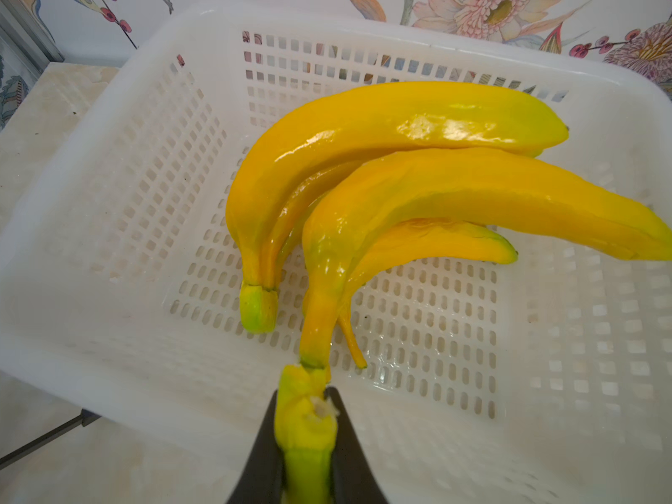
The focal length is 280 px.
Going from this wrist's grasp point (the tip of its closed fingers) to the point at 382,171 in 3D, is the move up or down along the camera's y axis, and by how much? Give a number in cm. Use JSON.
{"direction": "up", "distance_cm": 8.5}

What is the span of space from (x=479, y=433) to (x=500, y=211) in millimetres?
143

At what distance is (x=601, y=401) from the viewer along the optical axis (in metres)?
0.178

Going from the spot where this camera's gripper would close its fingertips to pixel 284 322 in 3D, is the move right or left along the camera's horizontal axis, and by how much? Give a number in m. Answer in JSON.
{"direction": "left", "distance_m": 0.032}

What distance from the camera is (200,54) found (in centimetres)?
21.4

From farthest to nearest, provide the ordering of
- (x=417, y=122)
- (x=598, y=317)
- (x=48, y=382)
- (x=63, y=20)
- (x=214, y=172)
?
(x=63, y=20)
(x=214, y=172)
(x=598, y=317)
(x=417, y=122)
(x=48, y=382)

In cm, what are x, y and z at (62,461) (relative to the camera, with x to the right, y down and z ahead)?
(-18.7, 13.5, 17.8)

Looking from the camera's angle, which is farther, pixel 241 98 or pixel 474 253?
pixel 241 98

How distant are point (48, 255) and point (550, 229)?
26.3 centimetres

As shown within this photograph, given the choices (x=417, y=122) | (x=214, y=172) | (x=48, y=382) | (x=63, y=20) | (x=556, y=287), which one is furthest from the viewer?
(x=63, y=20)

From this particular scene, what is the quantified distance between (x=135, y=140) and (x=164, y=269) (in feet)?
0.313

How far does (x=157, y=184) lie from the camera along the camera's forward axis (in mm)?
200

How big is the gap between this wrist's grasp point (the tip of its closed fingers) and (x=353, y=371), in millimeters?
129

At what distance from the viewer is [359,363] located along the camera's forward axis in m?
0.208

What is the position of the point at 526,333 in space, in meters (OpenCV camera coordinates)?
(0.143, 0.058, 0.233)

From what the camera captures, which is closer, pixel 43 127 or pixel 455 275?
pixel 455 275

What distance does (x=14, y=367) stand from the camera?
4.24 inches

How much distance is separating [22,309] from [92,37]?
0.384 m

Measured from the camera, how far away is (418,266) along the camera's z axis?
251 millimetres

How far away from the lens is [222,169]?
10.21 inches

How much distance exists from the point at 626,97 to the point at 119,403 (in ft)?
1.061

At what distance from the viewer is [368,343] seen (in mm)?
226

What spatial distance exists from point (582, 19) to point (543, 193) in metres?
0.284

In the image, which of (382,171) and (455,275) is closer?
(382,171)

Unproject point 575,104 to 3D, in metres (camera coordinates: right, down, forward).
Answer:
(0.163, -0.096, 0.211)

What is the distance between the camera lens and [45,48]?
325mm

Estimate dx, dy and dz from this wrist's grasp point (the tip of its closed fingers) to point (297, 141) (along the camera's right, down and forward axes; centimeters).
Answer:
(-1.2, -10.6, 6.0)
